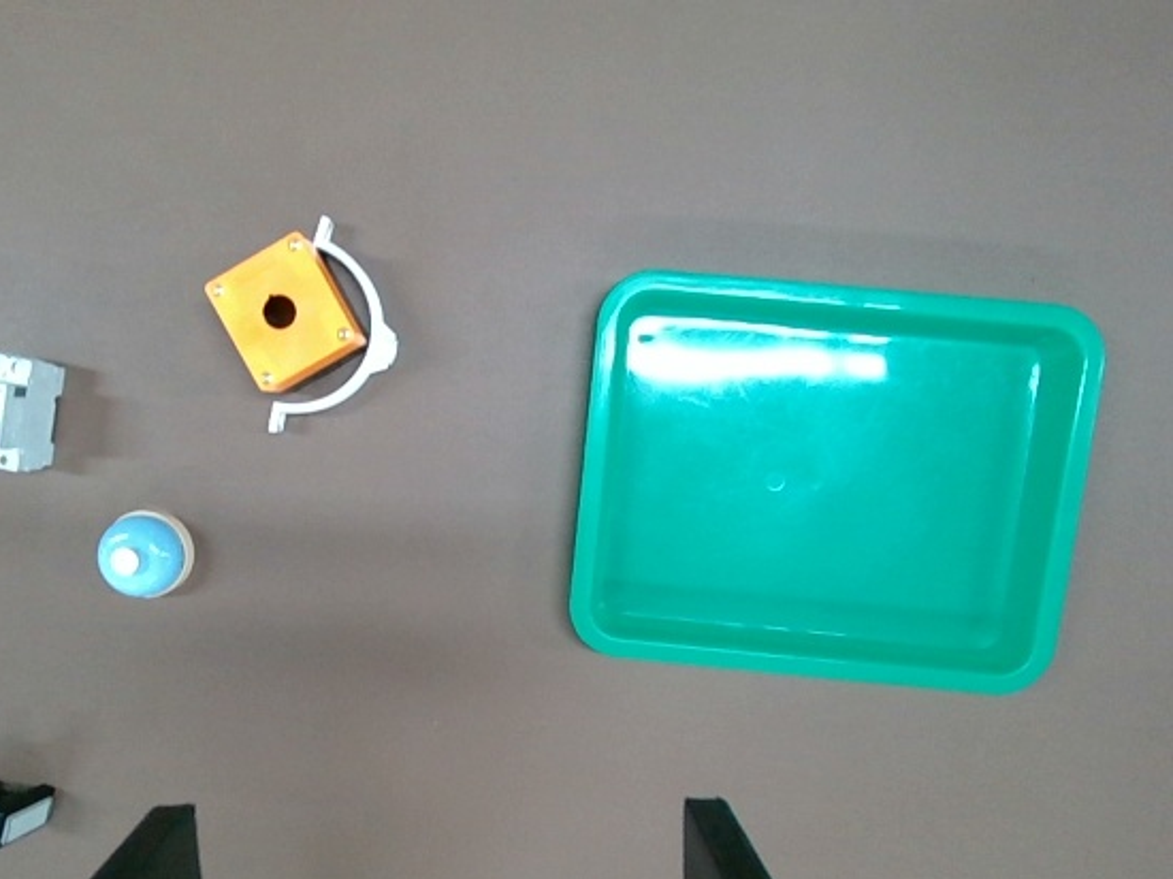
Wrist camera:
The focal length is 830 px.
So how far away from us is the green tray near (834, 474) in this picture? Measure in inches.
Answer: about 22.7 inches
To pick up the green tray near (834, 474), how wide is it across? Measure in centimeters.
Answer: about 32.7 centimeters
